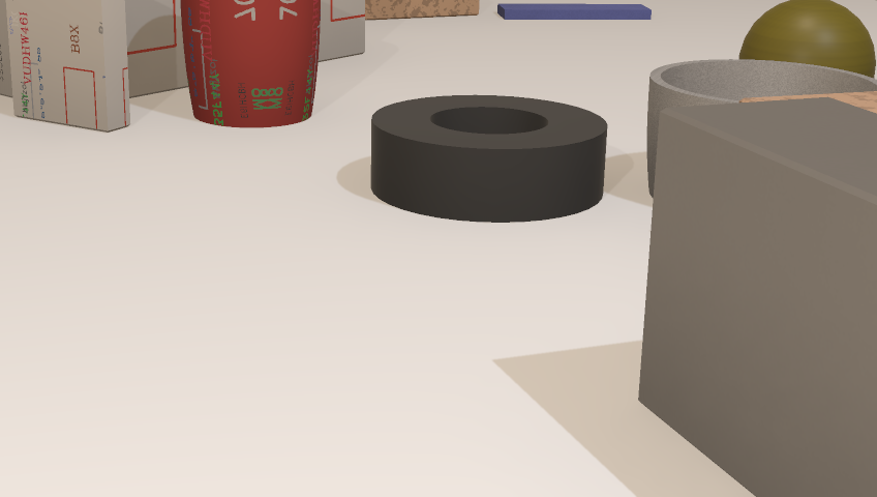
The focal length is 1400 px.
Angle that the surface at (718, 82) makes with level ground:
89°
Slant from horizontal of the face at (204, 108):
81°
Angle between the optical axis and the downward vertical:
72°
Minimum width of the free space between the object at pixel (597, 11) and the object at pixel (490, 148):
260 millimeters
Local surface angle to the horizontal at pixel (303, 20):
88°
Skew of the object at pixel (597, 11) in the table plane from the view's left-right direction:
8°
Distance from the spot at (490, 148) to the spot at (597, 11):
334 millimeters
